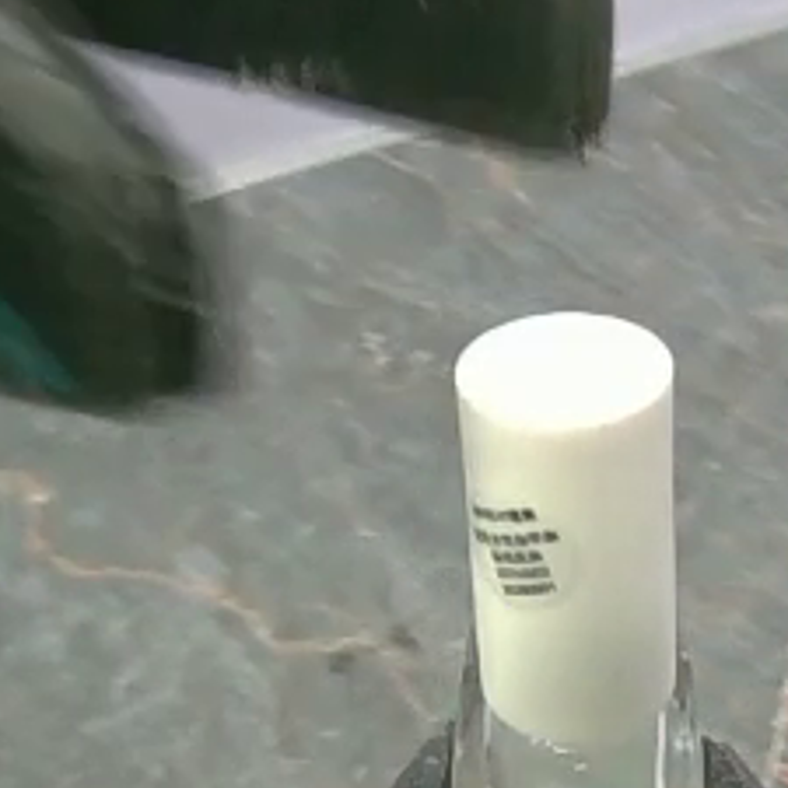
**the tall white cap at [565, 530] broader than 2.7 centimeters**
no

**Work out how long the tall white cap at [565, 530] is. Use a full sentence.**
Based on the photo, the length of the tall white cap at [565, 530] is estimated at 3.3 centimeters.

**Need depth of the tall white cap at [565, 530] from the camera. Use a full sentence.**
The range from the camera to the tall white cap at [565, 530] is 9.6 centimeters.

